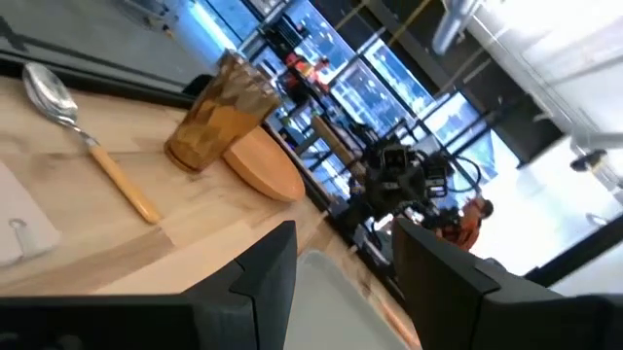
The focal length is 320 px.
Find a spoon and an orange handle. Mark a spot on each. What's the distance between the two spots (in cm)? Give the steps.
Spoon: pixel (46, 90), depth ≈ 29.8 cm
Orange handle: pixel (130, 191), depth ≈ 31.3 cm
Difference across the image ≈ 12.1 cm
Depth difference = 31.3 - 29.8 = 1.5 cm
Total distance = sqrt(difference across the image^2 + depth difference^2) = sqrt(12.1^2 + 1.5^2) = 12.2 cm
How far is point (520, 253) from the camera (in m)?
4.146
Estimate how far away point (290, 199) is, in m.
0.607
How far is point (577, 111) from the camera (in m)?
3.978
